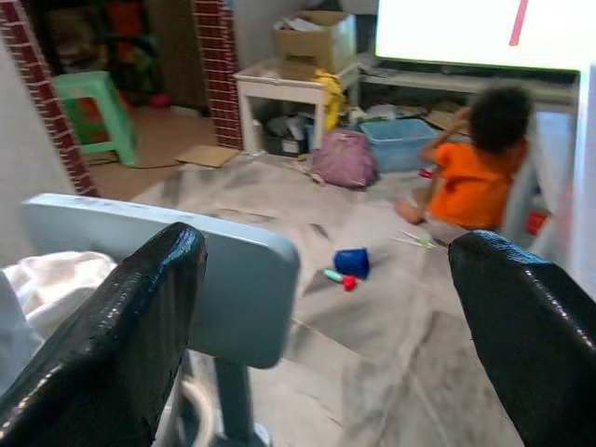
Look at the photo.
1. What's the camera depth reading for the spot at pixel (x=337, y=255)?
About 47.8 inches.
2. the depth at the spot at pixel (x=321, y=304)?
About 44.2 inches.
3. Estimate the camera's range to the spot at pixel (x=401, y=318).
About 42.3 inches.
4. dist the spot at pixel (x=337, y=255) to the spot at pixel (x=453, y=382)?
About 18.9 inches.
5. How far does the spot at pixel (x=161, y=392) lie from the point of view of this shot?
About 2.9 inches.
6. How far is the spot at pixel (x=453, y=382) from me, looking through this camera?
About 36.1 inches.
7. which of the spot at pixel (x=411, y=298) and the spot at pixel (x=495, y=377) does the camera see from farther away
The spot at pixel (x=411, y=298).
